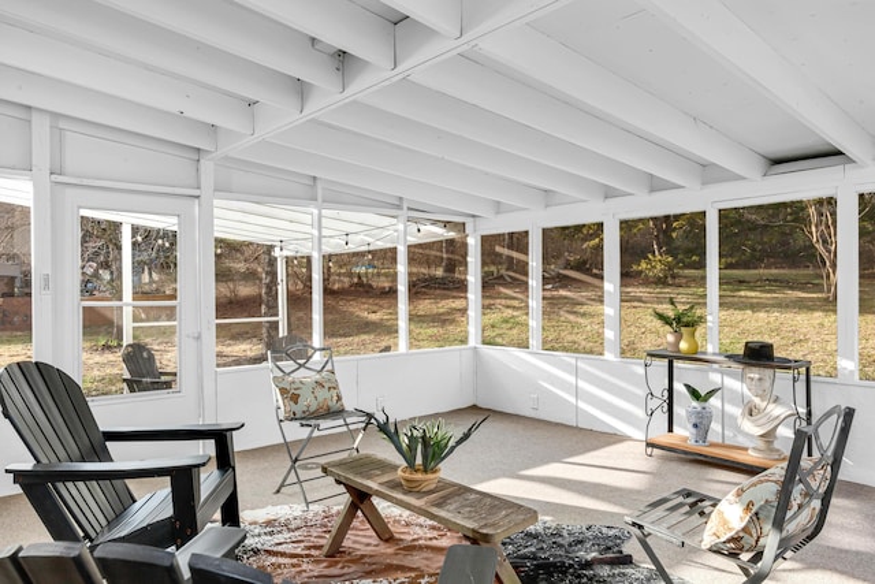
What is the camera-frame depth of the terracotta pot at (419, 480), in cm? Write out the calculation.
Edges: (397, 474), (439, 477)
True size across the line of sight ~ 19.3 cm
Size in pixels = sqrt((439 - 397)**2 + (477 - 474)**2) = 42 px
Focal length ~ 580 px
Distance = focal length * true size / size in pixels = 580 * 19.3 / 42 = 266.5 cm
